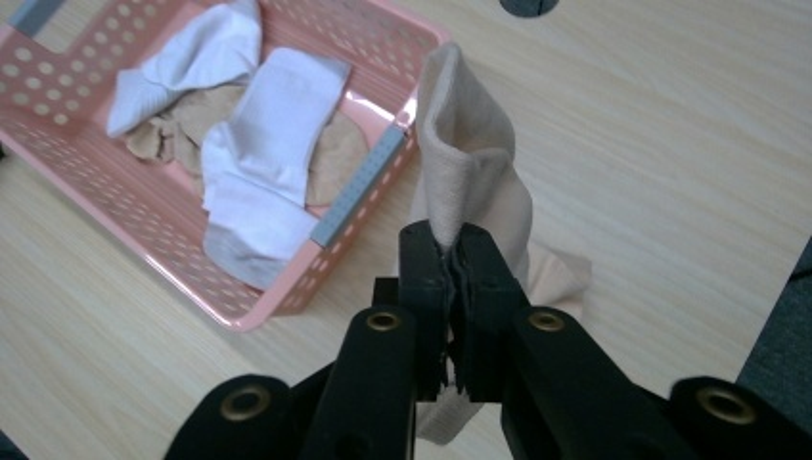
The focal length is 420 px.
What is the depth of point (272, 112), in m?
0.323
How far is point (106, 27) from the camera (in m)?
0.342
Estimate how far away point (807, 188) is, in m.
0.274
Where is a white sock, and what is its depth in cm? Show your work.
Location: (207, 58)
Endpoints: (115, 92), (259, 31)
Size in the image = sqrt((259 - 115)**2 + (92 - 31)**2) = 156 px
Physical size ~ 13.7 cm
Depth = focal length * physical size / size in the image = 420 * 13.7 / 156 = 36.9 cm
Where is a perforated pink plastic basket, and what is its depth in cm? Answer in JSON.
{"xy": [71, 114], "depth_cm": 35.3}
